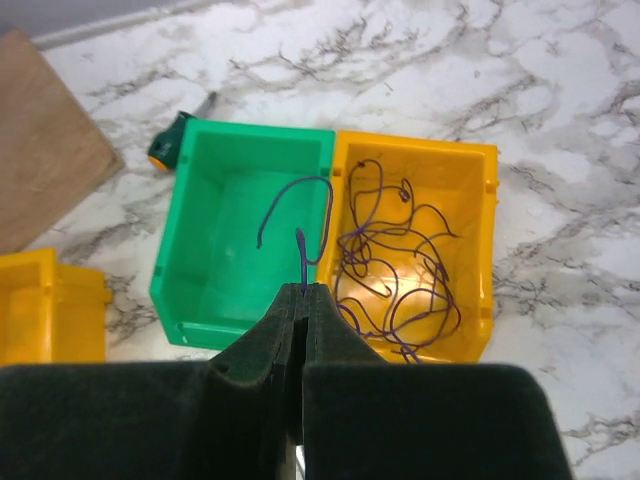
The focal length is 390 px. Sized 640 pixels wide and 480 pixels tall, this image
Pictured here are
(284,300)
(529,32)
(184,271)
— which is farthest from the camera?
(529,32)

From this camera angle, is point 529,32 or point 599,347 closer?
point 599,347

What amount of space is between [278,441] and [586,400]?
0.350 metres

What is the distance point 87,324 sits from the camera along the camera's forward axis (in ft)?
1.113

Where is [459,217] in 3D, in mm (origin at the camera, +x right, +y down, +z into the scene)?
(117, -21, 335)

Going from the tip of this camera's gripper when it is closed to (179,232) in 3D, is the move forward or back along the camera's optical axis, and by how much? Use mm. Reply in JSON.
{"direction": "forward", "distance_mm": 150}

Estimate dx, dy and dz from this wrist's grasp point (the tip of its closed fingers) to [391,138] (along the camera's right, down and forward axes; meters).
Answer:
(0.057, -0.097, 0.144)

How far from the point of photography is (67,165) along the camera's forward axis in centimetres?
39.4

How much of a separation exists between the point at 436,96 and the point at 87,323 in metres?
0.385

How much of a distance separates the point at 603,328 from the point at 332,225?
24.7 cm

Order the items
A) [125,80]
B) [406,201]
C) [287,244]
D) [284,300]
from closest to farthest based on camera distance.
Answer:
[284,300] → [406,201] → [287,244] → [125,80]

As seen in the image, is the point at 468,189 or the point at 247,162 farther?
the point at 247,162

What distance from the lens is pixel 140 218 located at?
0.387 meters

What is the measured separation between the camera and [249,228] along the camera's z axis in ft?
1.213

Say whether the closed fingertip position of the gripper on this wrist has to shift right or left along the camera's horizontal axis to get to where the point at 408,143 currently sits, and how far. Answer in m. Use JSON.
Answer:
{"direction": "right", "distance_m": 0.070}

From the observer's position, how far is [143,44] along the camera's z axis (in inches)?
17.04

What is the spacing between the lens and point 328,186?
29.0cm

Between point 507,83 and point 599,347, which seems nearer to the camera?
point 599,347

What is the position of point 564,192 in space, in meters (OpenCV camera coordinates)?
(0.219, -0.045, 0.352)

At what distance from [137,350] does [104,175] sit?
0.177 metres

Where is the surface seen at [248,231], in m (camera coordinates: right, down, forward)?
(-0.070, -0.010, 0.369)

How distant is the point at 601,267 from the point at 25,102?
590 mm

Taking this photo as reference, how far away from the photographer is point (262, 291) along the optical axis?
14.02 inches

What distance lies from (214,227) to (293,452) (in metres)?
0.313

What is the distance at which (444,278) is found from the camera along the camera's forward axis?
0.339 metres

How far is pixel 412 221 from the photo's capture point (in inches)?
13.95

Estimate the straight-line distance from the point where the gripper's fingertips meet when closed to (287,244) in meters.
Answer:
0.217
